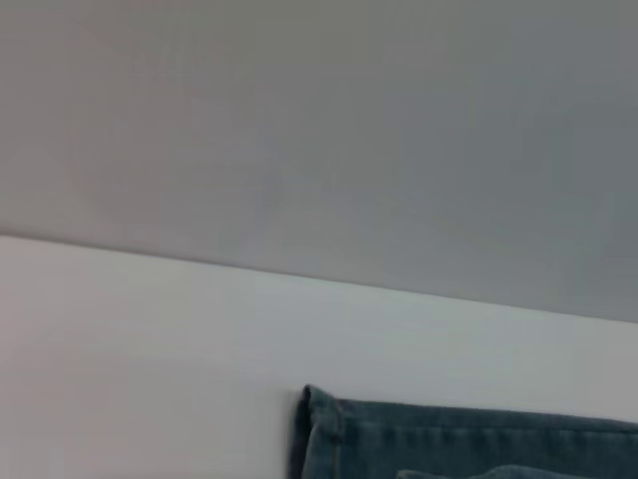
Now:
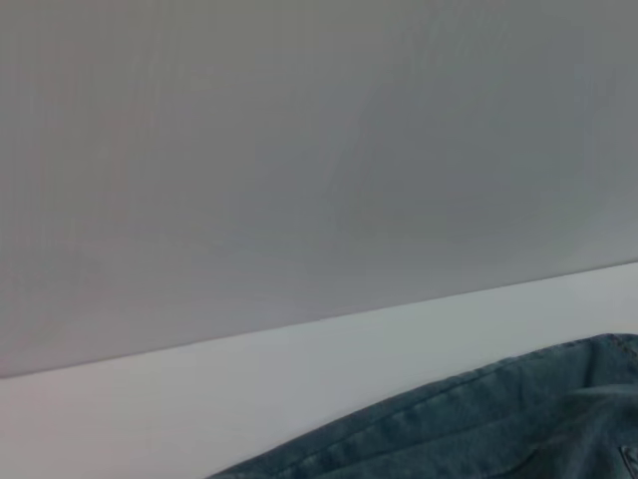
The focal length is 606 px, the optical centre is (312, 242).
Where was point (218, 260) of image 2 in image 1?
[503, 233]
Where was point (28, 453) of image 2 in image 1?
[318, 343]
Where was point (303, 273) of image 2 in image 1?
[571, 266]
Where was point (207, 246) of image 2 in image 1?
[500, 218]
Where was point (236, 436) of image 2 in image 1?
[479, 389]
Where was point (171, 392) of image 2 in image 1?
[428, 334]
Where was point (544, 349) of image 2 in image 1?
out of view
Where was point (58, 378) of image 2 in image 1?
[342, 293]
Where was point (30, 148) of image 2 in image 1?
[406, 101]
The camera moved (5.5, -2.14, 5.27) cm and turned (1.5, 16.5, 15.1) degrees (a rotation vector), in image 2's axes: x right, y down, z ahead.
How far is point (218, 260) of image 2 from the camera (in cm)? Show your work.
Match in image 1: (503, 233)
Lens distortion: small
Corrected for the turn = (503, 233) rotated by (-1.5, -16.5, -15.1) degrees = (318, 224)
Parallax in x = 318 - 218 = 100 px
Pixels from centre = 318 - 312 = 6 px
Depth = (focal length × move right - pixels from centre × move ahead) / parallax = (606 × 5.5 - 6 × 5.27) / 100 = (3333 - 31.62) / 100 = 3301.38 / 100 = 33.0 cm
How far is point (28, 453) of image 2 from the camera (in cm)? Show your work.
Match in image 1: (318, 343)
Lens distortion: small
Corrected for the turn = (318, 343) rotated by (-1.5, -16.5, -15.1) degrees = (171, 381)
Parallax in x = 171 - 28 = 143 px
Pixels from centre = 171 - 312 = -141 px
Depth = (focal length × move right - pixels from centre × move ahead) / parallax = (606 × 5.5 - (-141) × 5.27) / 143 = (3333 - (-743.07)) / 143 = 4076.07 / 143 = 28.5 cm
